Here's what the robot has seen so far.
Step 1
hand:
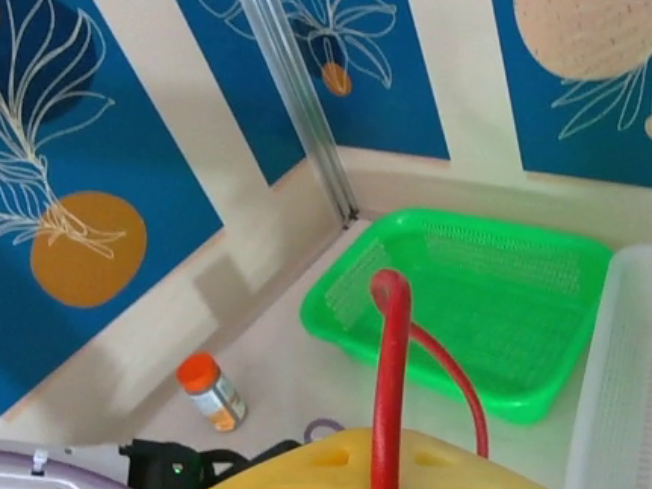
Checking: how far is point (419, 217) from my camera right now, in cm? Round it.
Its depth is about 88 centimetres.
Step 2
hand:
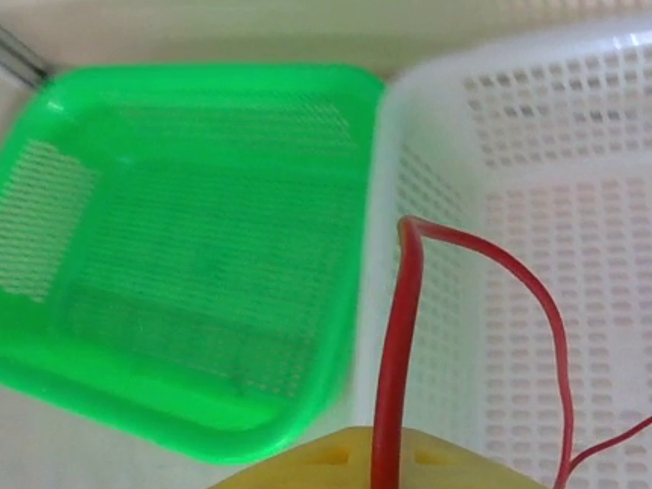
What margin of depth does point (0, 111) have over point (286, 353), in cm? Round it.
Point (0, 111) sits 32 centimetres further back.
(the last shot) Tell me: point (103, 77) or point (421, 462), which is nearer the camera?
Looks like point (421, 462).
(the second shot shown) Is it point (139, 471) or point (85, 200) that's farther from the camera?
It would be point (85, 200).
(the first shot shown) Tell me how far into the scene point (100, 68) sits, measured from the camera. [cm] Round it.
Roughly 81 centimetres from the viewpoint.
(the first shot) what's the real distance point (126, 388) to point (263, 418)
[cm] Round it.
My estimate is 25 centimetres.
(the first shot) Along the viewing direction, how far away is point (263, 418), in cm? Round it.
81 centimetres or so.
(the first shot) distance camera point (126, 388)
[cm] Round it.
93 centimetres, roughly.
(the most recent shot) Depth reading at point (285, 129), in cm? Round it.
I'd say 48 centimetres.
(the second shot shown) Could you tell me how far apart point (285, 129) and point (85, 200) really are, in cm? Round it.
About 23 centimetres.
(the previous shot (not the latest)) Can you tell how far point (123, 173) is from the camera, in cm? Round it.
Somewhere near 86 centimetres.
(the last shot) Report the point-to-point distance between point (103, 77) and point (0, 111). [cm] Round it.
The distance is about 32 centimetres.
